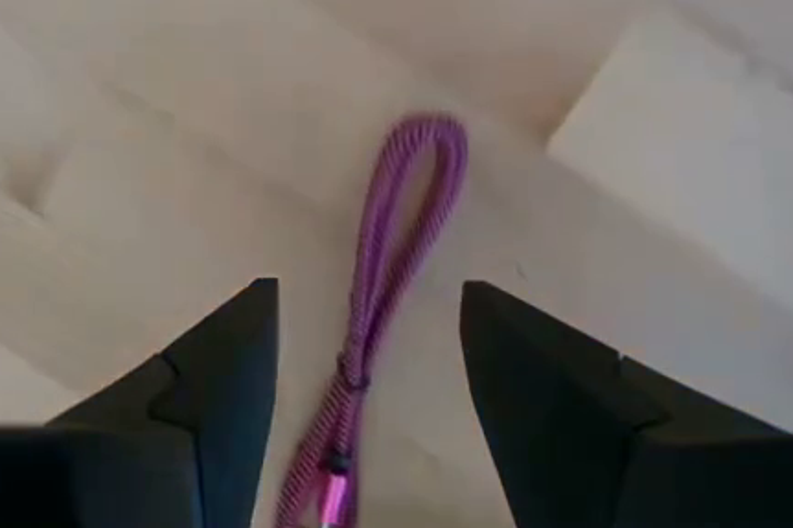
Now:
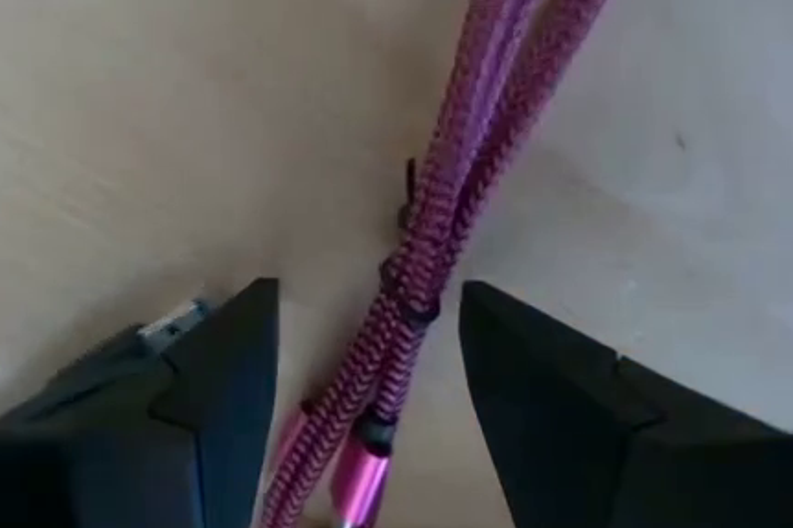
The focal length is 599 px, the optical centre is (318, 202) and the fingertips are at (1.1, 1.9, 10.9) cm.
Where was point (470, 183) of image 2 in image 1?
[378, 310]
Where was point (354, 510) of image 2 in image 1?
[327, 515]
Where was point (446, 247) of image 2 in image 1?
[366, 345]
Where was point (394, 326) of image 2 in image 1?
[343, 394]
